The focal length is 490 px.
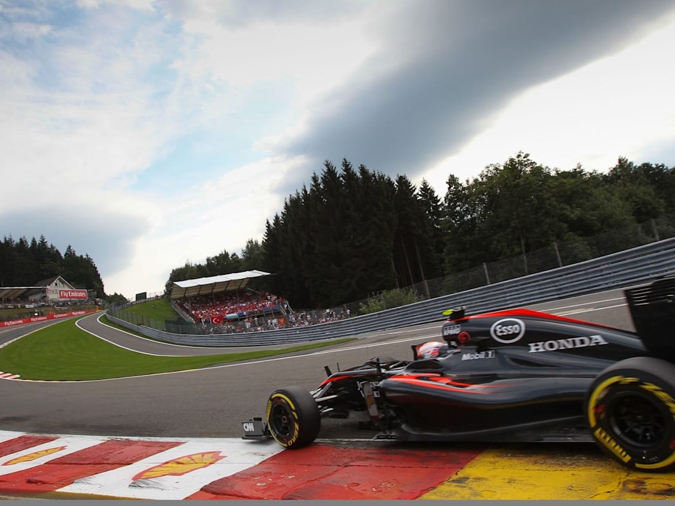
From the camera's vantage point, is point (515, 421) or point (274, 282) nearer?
point (515, 421)

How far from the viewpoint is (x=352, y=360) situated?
36.7ft

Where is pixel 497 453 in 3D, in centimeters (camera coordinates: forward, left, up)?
(371, -120, -151)

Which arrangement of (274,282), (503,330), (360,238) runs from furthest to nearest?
1. (274,282)
2. (360,238)
3. (503,330)

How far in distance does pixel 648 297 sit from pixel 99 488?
473 centimetres

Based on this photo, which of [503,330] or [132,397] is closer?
[503,330]

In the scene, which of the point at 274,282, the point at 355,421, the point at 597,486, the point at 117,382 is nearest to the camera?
the point at 597,486

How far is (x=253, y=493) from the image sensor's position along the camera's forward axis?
3756 millimetres

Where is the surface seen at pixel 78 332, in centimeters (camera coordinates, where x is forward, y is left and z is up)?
(4442, 2336, -713)

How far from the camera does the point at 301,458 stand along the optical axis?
14.9 ft

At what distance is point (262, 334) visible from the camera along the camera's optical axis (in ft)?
93.4

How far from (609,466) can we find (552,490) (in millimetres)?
467

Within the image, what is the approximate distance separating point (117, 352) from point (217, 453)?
1068 inches

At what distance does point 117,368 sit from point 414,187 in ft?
151

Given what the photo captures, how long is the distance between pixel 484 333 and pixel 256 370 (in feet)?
27.3

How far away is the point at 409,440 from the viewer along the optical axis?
436 cm

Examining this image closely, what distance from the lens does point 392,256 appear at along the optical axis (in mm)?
48566

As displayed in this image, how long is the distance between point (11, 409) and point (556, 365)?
38.6 ft

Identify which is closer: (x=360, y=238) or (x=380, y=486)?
(x=380, y=486)

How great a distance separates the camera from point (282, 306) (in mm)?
45531

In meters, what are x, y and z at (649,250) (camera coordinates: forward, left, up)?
(14.52, -9.12, 0.06)

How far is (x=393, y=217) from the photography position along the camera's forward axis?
5126 cm

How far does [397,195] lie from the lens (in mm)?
55825
